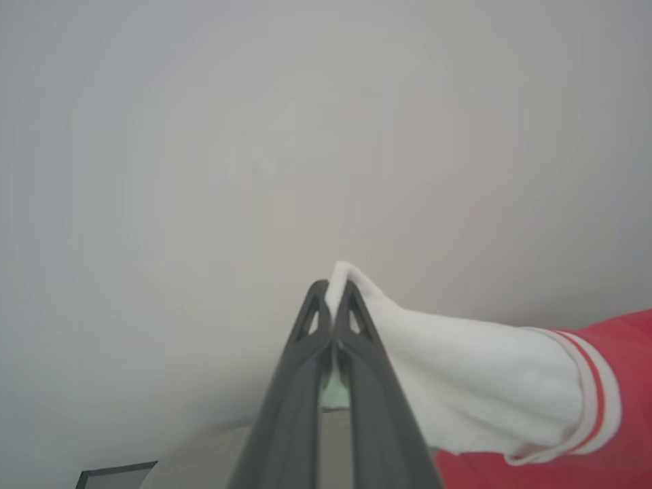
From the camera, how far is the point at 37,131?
31.5cm

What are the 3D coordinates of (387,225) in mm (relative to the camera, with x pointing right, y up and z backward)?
(76, 23, -410)

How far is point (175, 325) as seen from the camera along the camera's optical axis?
1.549ft

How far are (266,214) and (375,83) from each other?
17.8 cm

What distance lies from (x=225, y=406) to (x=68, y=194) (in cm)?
39.8

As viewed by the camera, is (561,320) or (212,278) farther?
(561,320)

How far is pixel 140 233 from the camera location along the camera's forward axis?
382 mm

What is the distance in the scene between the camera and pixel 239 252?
1.339 ft

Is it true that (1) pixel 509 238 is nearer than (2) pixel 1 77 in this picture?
No

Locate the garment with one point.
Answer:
(481, 380)

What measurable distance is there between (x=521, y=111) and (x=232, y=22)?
0.301 meters

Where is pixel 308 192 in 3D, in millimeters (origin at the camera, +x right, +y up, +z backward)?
(-19, 58, -374)

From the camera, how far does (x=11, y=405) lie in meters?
0.470

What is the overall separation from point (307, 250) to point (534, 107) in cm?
30.2

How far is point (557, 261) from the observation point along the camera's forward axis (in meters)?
0.485

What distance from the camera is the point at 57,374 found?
0.489m

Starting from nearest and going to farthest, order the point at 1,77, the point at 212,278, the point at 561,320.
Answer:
1. the point at 1,77
2. the point at 212,278
3. the point at 561,320

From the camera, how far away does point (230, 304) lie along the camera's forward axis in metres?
0.456
